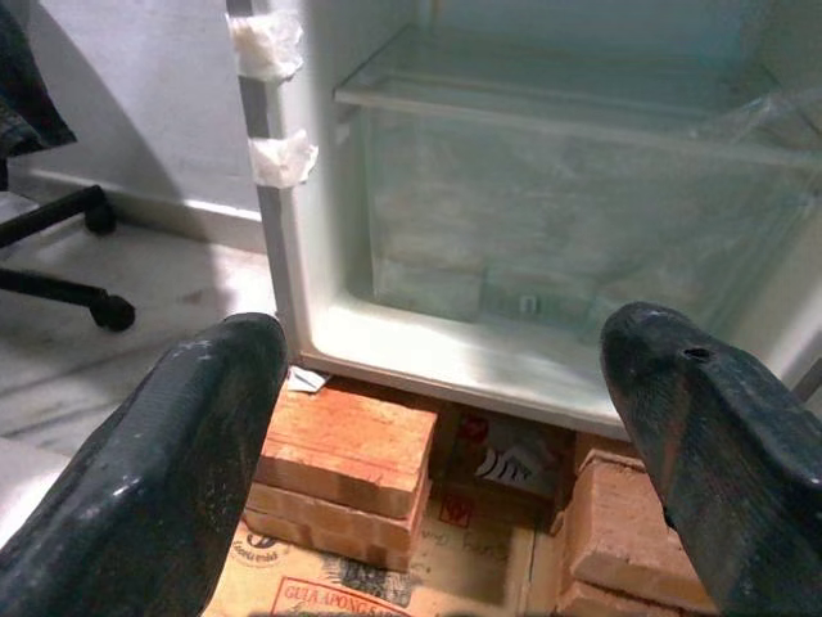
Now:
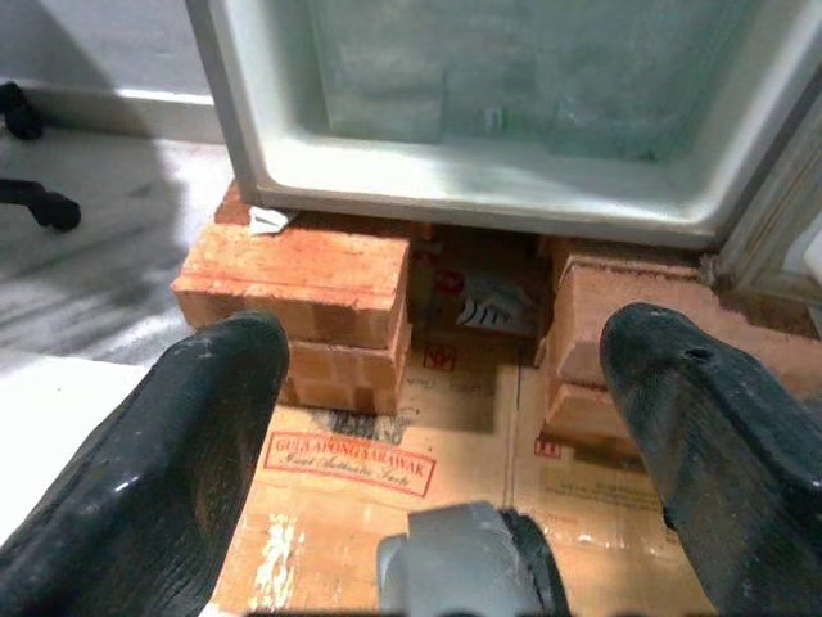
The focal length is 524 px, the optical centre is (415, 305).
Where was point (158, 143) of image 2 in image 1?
[215, 248]
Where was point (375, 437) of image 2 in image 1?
[383, 595]
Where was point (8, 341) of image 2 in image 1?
[48, 441]
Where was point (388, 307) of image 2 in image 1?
[410, 489]
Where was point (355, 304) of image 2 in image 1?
[379, 480]
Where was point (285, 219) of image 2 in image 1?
[323, 380]
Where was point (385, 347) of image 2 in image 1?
[403, 518]
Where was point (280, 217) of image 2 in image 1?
[318, 379]
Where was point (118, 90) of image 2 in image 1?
[187, 201]
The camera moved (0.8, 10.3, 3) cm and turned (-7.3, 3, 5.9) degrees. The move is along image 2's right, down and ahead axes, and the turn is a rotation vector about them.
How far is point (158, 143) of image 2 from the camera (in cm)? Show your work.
In image 1: (215, 248)
Lens distortion: small
With the camera's turn undone = (215, 248) rotated by (7.3, -3, -5.9) degrees = (170, 201)
Shift in y = 201 - 143 = 58 px
Pixels from centre = 201 - 305 = -104 px
Depth = (focal length * move down - pixels from centre * move ahead) / shift = (524 * 10.3 - (-104) * 3) / 58 = (5397.2 - (-312)) / 58 = 5709.2 / 58 = 98.4 cm
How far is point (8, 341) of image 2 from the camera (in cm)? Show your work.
In image 1: (48, 441)
Lens distortion: small
With the camera's turn undone = (48, 441) rotated by (7.3, -3, -5.9) degrees = (30, 414)
Shift in y = 414 - 341 = 73 px
Pixels from centre = 414 - 305 = 109 px
Depth = (focal length * move down - pixels from centre * move ahead) / shift = (524 * 10.3 - 109 * 3) / 73 = (5397.2 - 327) / 73 = 5070.2 / 73 = 69.5 cm
